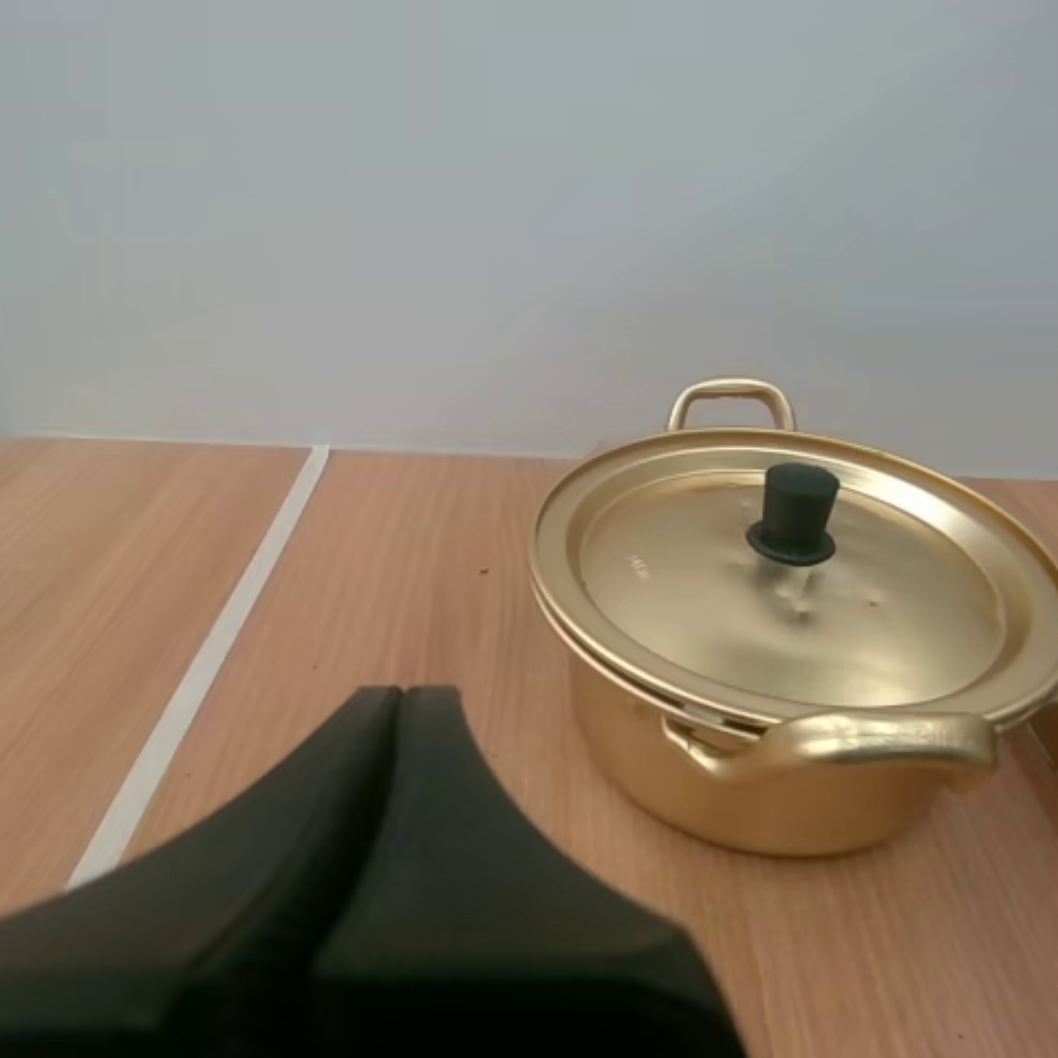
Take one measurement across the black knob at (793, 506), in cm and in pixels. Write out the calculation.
Actual span ≈ 3.2 cm
Edge pixels: (789, 562), (797, 461)
Span in the image = √((797 - 789)² + (562 - 461)²) = 101 px
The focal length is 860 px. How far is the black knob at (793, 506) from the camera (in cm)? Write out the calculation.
Depth = focal length · actual span / span in the image = 860 · 3.2 / 101 = 27.2 cm
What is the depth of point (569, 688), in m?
0.30
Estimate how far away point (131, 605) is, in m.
0.37
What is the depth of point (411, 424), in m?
0.49
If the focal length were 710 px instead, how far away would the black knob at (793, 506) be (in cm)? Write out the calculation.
Depth = focal length · actual span / span in the image = 710 · 3.2 / 101 = 22.5 cm
